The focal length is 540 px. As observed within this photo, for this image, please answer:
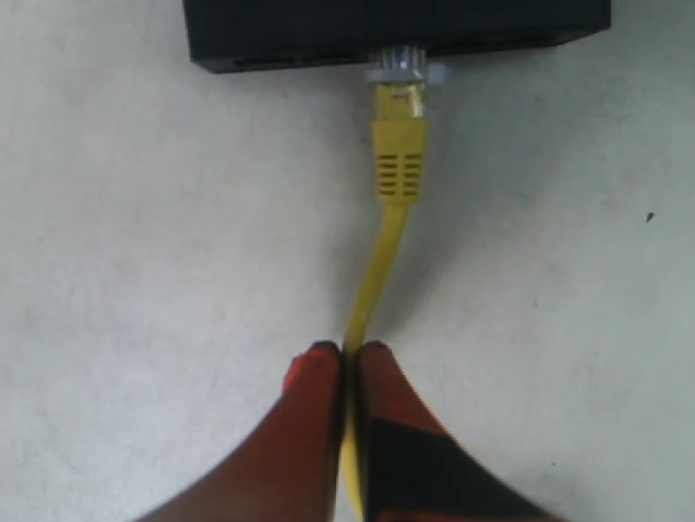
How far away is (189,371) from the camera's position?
138 mm

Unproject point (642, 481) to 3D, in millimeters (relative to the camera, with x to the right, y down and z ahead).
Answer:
(83, 62, 155)

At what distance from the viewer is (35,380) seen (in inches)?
5.32

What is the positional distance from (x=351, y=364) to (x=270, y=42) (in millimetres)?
64

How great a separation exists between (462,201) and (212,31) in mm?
70

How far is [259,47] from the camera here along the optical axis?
0.099m

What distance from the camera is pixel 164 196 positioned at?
0.127 m

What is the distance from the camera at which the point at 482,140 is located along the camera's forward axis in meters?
0.130

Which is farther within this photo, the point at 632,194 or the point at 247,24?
the point at 632,194

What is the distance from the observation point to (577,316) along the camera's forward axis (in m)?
0.143

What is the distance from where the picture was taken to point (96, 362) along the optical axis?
135 mm

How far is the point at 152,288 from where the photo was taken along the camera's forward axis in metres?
0.132

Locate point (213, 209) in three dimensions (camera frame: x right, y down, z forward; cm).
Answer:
(-3.2, -1.3, 12.9)

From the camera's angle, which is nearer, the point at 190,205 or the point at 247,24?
the point at 247,24

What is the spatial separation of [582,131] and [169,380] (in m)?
0.120

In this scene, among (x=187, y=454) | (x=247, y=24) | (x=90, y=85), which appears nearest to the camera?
(x=247, y=24)

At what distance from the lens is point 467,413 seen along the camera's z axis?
14.6 cm

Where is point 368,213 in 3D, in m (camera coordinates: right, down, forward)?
(0.005, -0.012, 0.132)

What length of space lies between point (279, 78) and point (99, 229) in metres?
0.056

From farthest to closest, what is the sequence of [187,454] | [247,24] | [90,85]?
[187,454]
[90,85]
[247,24]

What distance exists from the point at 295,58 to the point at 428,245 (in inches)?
2.19

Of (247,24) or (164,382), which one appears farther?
(164,382)
